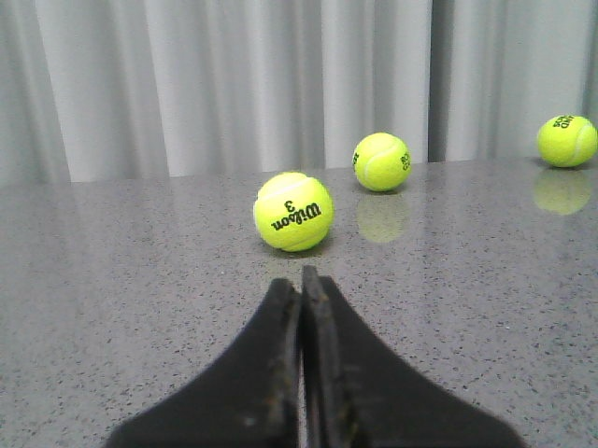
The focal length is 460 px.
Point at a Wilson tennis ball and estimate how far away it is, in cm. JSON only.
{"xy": [380, 156], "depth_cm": 51.0}
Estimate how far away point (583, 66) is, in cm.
61.3
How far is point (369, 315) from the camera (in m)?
0.297
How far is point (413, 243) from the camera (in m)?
0.398
